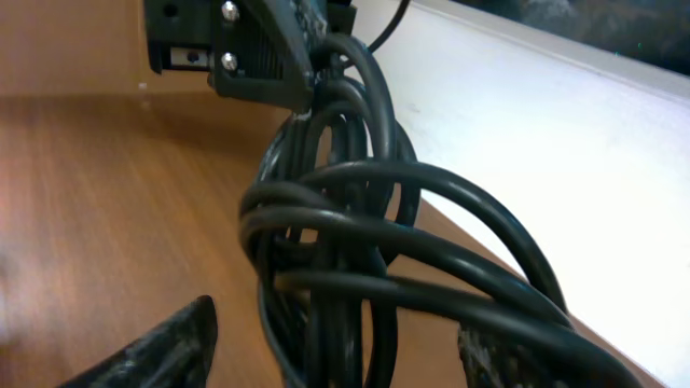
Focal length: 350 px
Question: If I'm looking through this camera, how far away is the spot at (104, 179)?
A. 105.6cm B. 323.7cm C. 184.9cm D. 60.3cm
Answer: D. 60.3cm

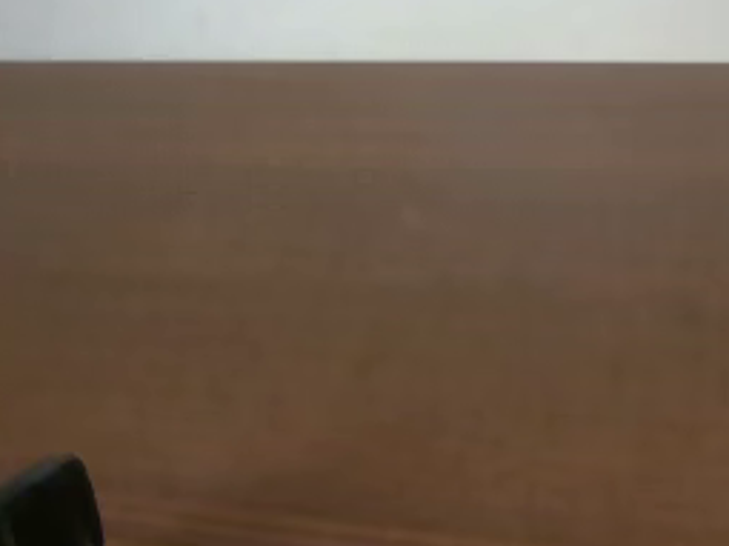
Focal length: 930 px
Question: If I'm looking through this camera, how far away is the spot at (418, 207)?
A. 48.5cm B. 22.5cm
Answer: A. 48.5cm

